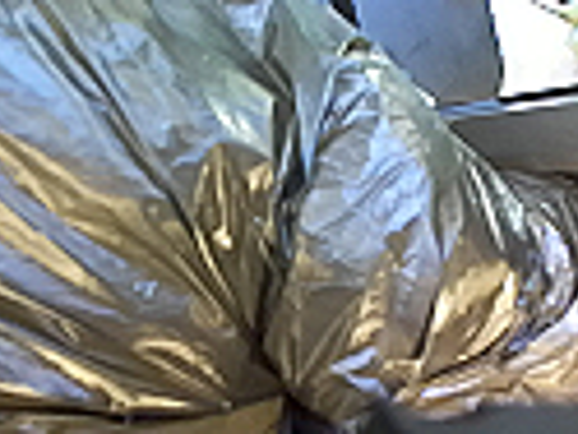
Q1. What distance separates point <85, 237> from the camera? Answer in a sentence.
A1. The depth is 5.0 inches.

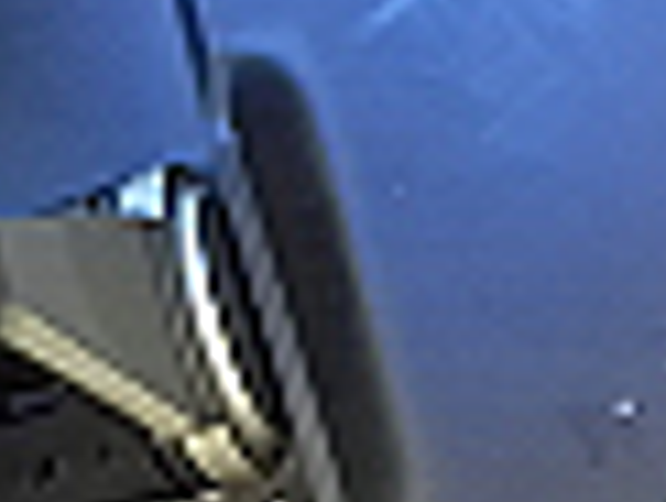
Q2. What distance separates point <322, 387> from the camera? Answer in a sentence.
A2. The depth is 15.1 inches.

